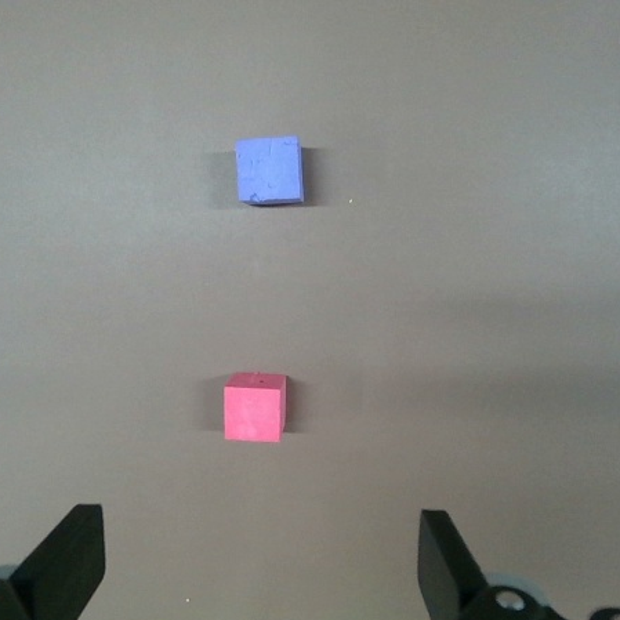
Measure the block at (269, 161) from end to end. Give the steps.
Actual span ≈ 6.4 cm
Edges: (268, 136), (271, 204)
Apparent span = sqrt((271 - 268)^2 + (204 - 136)^2) = 68 px
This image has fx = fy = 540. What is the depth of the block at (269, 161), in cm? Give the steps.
Distance = focal length * actual span / apparent span = 540 * 6.4 / 68 = 50.8 cm
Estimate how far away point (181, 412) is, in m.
0.635
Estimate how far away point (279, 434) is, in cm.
57.0
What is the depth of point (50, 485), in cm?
66.6
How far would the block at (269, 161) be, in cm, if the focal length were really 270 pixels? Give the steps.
Distance = focal length * actual span / apparent span = 270 * 6.4 / 68 = 25.4 cm
